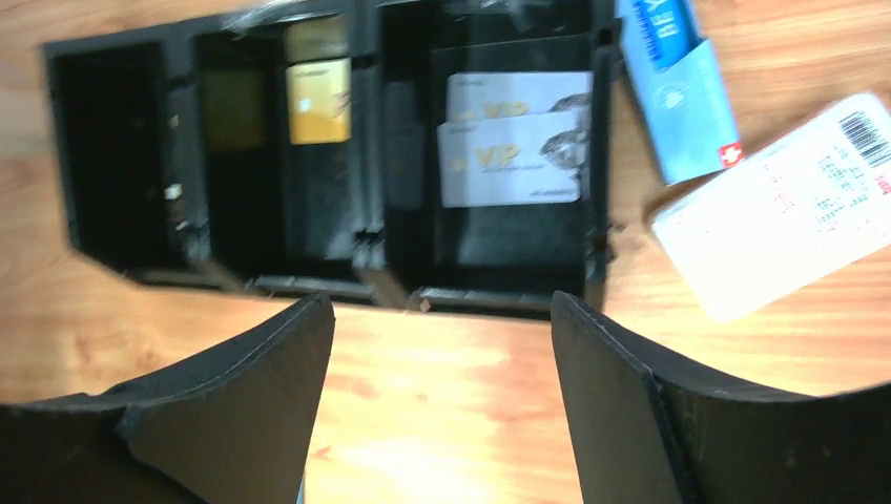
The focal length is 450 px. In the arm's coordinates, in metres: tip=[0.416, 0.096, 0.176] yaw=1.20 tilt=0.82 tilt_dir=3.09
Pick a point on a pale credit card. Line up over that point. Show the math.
Pale credit card: pixel (512, 158)
Going straight down, the gripper lands at: (509, 252)
Offset right in the picture: about 0.002 m
Offset up in the picture: about 0.061 m
Picture right, in the arm's axes = (cos(yaw), sin(yaw)) = (cos(1.20), sin(1.20)) = (0.362, 0.932)
Picture up, in the arm's axes = (-sin(yaw), cos(yaw)) = (-0.932, 0.362)
Move = offset right * picture right + offset up * picture up = 0.002 * (0.362, 0.932) + 0.061 * (-0.932, 0.362) = (-0.056, 0.024) m
Target = tip + move = (0.416, 0.096) + (-0.056, 0.024) = (0.360, 0.120) m
Distance to move = sqrt((-0.056)^2 + 0.024^2) = 0.061 m
Lined up before moving (within 0.02 m)? 0.061 >= 0.02, so no
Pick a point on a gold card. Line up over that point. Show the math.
Gold card: pixel (316, 79)
Going straight down, the gripper lands at: (509, 252)
Offset right in the picture: about -0.135 m
Offset up in the picture: about 0.121 m
Picture right, in the arm's axes = (cos(yaw), sin(yaw)) = (cos(1.20), sin(1.20)) = (0.362, 0.932)
Picture up, in the arm's axes = (-sin(yaw), cos(yaw)) = (-0.932, 0.362)
Move = offset right * picture right + offset up * picture up = -0.135 * (0.362, 0.932) + 0.121 * (-0.932, 0.362) = (-0.162, -0.082) m
Target = tip + move = (0.416, 0.096) + (-0.162, -0.082) = (0.254, 0.014) m
Distance to move = sqrt((-0.162)^2 + (-0.082)^2) = 0.182 m
Lined up before moving (within 0.02 m)? 0.182 >= 0.02, so no
